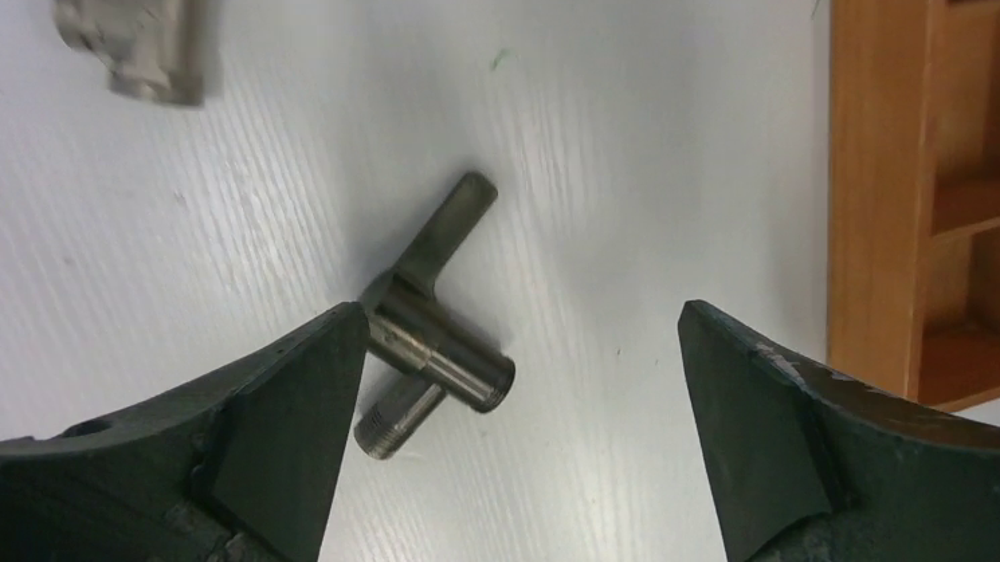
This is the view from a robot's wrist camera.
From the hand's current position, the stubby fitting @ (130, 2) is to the left.
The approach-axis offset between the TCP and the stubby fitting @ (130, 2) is 0.078 meters.
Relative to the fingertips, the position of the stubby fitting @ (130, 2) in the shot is higher.
